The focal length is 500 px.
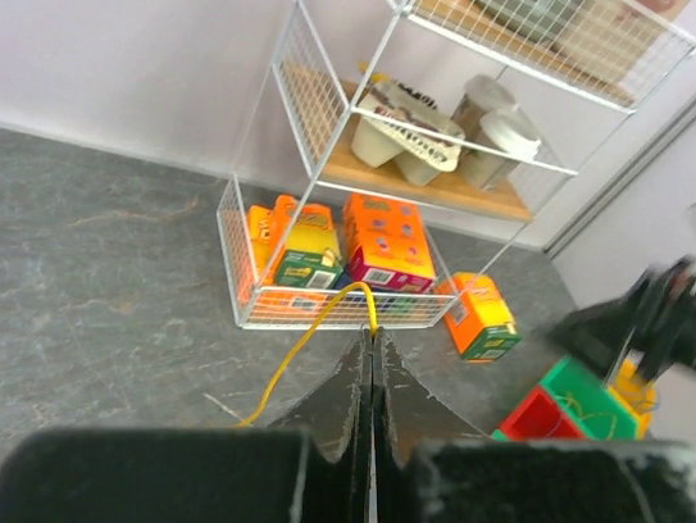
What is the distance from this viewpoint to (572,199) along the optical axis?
103.4 cm

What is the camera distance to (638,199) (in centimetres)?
97.3

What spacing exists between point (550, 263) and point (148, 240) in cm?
81.6

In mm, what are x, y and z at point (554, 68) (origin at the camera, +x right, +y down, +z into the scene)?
(185, -173, 442)

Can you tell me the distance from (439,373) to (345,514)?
2.232 feet

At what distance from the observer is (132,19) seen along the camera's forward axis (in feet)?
2.067

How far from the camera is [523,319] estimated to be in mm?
889

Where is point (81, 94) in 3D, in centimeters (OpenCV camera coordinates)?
(-34.9, -21.9, 68.4)

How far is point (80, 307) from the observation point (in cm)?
54.6

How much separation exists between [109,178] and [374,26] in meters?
0.409

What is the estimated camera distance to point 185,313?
0.595 meters

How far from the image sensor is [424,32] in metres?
0.726

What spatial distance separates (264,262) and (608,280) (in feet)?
2.467

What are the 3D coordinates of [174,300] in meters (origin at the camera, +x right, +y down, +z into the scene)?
(-0.203, 0.046, 0.602)

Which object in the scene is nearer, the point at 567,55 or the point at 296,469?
the point at 296,469

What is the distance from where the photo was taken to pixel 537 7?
1.377ft

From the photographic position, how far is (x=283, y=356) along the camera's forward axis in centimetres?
61.4

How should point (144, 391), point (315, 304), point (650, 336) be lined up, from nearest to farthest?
point (650, 336) → point (144, 391) → point (315, 304)

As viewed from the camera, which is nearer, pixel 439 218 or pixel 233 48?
pixel 233 48

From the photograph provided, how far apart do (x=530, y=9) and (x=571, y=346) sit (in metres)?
0.289

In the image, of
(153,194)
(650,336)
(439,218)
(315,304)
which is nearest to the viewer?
(650,336)

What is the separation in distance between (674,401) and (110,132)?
3.335 feet

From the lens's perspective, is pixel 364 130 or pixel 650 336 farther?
pixel 364 130
